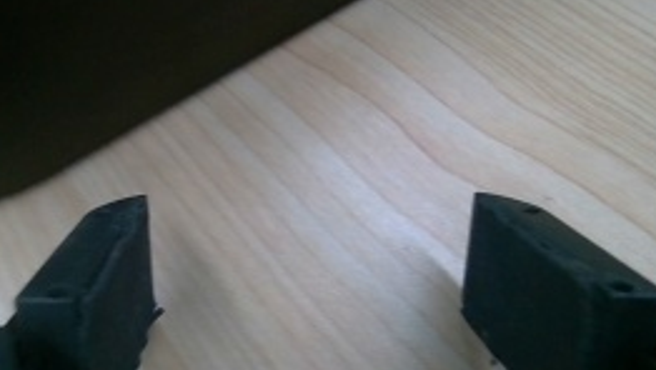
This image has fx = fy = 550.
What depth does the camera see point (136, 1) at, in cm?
approximately 9.9 centimeters
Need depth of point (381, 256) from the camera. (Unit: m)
approximately 0.114 meters
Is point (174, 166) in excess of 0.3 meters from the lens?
no
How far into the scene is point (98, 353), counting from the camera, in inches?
approximately 2.5 inches
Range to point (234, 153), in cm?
approximately 12.4 centimeters
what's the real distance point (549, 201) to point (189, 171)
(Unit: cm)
approximately 7.9 centimeters
